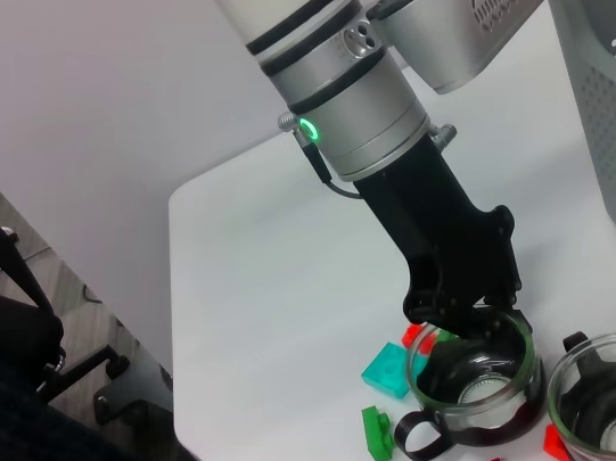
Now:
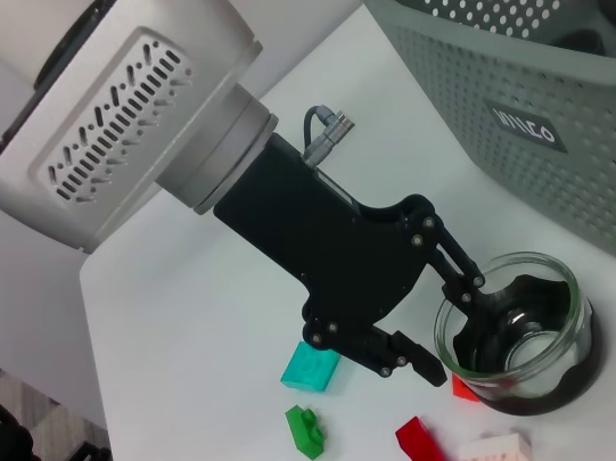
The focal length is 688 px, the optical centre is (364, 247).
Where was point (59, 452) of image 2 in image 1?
[80, 348]
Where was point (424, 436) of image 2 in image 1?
out of view
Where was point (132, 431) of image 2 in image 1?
[197, 375]
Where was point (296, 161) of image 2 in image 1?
moved
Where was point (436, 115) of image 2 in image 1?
[573, 152]
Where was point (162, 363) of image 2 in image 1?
[238, 316]
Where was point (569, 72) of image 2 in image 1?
out of view
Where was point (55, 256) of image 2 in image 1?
[151, 177]
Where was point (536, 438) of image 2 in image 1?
out of view
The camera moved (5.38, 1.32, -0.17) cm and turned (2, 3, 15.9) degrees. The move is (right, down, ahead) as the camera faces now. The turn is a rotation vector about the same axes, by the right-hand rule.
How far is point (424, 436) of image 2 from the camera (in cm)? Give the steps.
In image 1: out of view, so can't triangulate
Depth by eye ≈ 35.7 cm
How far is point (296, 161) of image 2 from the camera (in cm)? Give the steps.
In image 1: it moved, so can't triangulate
Depth by eye ≈ 25.9 cm
